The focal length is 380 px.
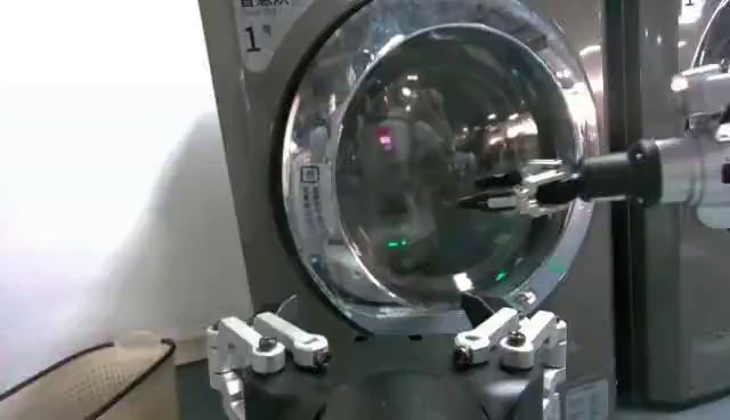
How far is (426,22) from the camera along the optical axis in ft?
1.774

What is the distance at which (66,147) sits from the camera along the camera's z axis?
1185 millimetres

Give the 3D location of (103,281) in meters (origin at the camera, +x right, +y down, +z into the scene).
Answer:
(-0.874, 0.221, 1.242)

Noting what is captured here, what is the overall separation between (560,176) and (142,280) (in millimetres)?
1342

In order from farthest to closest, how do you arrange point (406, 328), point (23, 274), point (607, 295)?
point (23, 274)
point (607, 295)
point (406, 328)

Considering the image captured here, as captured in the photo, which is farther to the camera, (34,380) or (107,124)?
(107,124)

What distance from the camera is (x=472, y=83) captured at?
616 millimetres

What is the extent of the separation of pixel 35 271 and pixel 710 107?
161.4 cm

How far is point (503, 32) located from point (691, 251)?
0.605m

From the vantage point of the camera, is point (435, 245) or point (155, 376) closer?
point (435, 245)

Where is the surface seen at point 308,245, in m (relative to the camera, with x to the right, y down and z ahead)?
(-0.081, 0.043, 0.529)

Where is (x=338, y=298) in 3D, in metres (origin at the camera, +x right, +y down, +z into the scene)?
(-0.041, 0.122, 0.550)

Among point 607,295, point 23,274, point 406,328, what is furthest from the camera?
point 23,274

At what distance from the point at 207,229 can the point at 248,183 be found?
35.22 inches

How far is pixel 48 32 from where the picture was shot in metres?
1.152

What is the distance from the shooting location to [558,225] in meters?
0.646

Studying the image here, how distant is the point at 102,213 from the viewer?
1.231 meters

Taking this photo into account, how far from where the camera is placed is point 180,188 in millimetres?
1308

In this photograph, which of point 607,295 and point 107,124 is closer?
point 607,295

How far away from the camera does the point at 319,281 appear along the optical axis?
539 mm

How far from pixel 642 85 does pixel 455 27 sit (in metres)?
0.427

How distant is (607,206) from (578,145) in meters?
0.196

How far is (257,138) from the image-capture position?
537 millimetres
